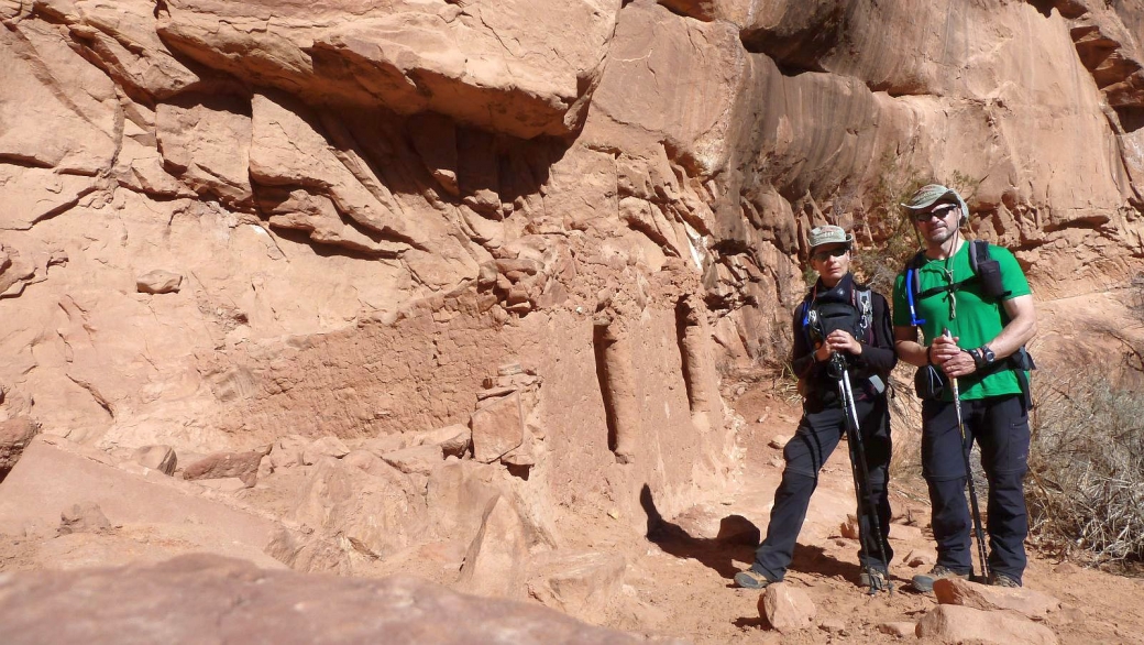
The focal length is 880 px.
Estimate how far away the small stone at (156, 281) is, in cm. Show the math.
Opposite edges: (136, 281), (182, 281)
Real size ≈ 24.7 cm
Size in pixels = 182 - 136 = 46 px
Depth = focal length · real size / size in pixels = 880 · 24.7 / 46 = 472.5 cm
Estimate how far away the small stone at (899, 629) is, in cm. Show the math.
Opposite edges: (879, 629), (915, 629)
Real size ≈ 13.0 cm
Size in pixels = 915 - 879 = 36 px
Depth = focal length · real size / size in pixels = 880 · 13.0 / 36 = 317.8 cm
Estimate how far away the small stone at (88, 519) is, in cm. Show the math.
Opposite edges: (56, 530), (112, 528)
Real size ≈ 15.4 cm
Size in pixels = √((112 - 56)² + (530 - 528)²) = 56 px
Depth = focal length · real size / size in pixels = 880 · 15.4 / 56 = 242.0 cm
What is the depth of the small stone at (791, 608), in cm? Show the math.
Opposite edges: (758, 607), (816, 607)
Real size ≈ 21.1 cm
Size in pixels = 816 - 758 = 58 px
Depth = focal length · real size / size in pixels = 880 · 21.1 / 58 = 320.1 cm
